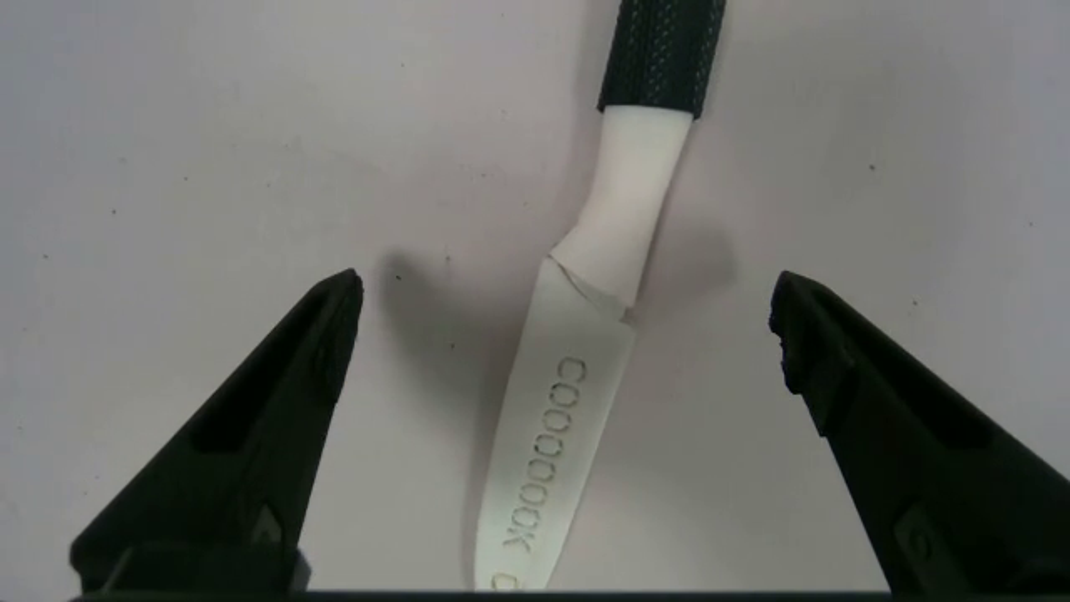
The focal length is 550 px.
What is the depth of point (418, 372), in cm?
13.9
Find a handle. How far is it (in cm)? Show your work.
Pixel: (666, 32)
Endpoints: (612, 43), (711, 66)
Span in pixels = sqrt((711 - 612)**2 + (66 - 43)**2) = 102 px
True span ~ 2.2 cm
Depth = focal length * true span / span in pixels = 550 * 2.2 / 102 = 11.9 cm
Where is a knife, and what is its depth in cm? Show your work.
Pixel: (577, 336)
Endpoints: (539, 276), (632, 304)
Span in pixels = sqrt((632 - 539)**2 + (304 - 276)**2) = 97 px
True span ~ 2.3 cm
Depth = focal length * true span / span in pixels = 550 * 2.3 / 97 = 13.0 cm
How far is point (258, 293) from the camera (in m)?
0.14
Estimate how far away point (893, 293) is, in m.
0.13
